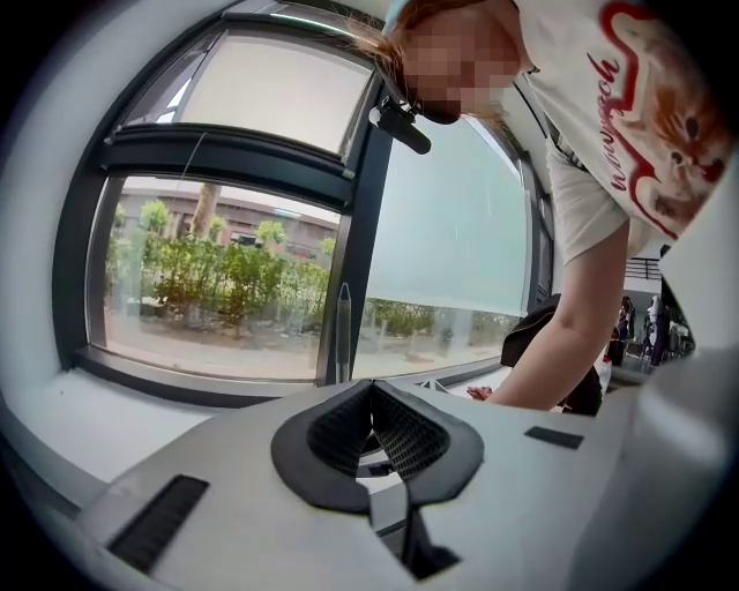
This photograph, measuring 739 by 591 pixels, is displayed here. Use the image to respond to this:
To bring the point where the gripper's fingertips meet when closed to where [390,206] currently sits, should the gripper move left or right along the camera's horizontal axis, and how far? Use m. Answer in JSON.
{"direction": "right", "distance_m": 0.062}

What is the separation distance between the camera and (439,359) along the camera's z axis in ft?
2.579

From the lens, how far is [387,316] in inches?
24.65

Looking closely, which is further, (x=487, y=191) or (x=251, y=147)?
(x=487, y=191)

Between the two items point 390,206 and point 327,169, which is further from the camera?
point 390,206

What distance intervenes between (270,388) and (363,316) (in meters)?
0.365

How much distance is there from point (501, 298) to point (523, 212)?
971mm

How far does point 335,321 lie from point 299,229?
287mm

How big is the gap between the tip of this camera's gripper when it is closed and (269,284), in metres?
0.460

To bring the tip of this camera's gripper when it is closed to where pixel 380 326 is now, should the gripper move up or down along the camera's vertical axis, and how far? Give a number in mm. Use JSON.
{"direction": "down", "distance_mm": 75}

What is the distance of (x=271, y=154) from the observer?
34.0cm

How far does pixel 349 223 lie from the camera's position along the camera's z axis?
43.0 cm

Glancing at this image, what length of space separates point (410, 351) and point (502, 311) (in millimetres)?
901

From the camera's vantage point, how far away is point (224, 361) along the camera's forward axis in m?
0.407

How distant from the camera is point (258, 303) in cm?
44.4

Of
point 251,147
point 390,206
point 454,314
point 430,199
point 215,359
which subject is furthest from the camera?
point 454,314

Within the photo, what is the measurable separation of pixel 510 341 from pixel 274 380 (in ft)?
2.395

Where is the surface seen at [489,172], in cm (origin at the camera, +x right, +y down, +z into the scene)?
(80.6, -81.3, 91.6)

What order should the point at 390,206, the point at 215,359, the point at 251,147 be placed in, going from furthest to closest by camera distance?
the point at 390,206 → the point at 215,359 → the point at 251,147

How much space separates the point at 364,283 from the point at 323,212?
0.824 ft

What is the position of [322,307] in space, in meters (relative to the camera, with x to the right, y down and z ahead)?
(-0.149, 0.052, 0.515)

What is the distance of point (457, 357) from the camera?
33.78 inches

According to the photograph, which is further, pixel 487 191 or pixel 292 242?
pixel 487 191

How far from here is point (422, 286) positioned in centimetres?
68.9

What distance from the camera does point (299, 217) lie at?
1.519ft

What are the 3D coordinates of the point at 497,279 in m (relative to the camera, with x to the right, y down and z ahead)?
(0.837, -0.072, 1.008)

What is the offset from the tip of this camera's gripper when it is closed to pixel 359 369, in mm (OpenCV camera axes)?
(-51, 232, 477)
